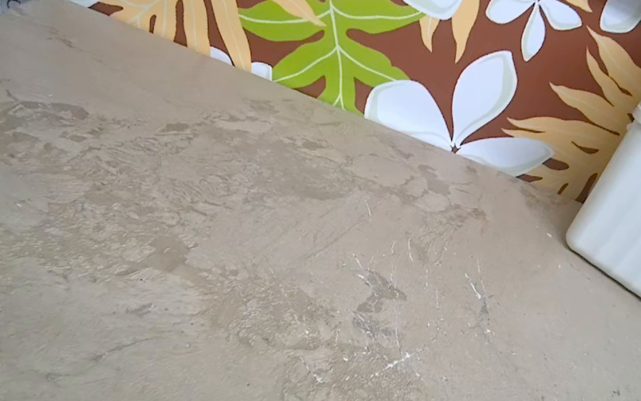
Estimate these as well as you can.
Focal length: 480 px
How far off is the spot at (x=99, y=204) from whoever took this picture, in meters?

I'd say 0.324m.

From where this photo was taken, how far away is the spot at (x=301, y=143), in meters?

Depth: 0.456m.

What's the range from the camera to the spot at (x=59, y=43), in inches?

It's about 18.4in away.

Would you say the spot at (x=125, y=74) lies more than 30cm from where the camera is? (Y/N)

Y.

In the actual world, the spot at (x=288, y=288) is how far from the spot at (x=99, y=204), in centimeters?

It comes to 12.6cm.

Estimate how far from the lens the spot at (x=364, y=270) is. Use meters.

About 0.343m.

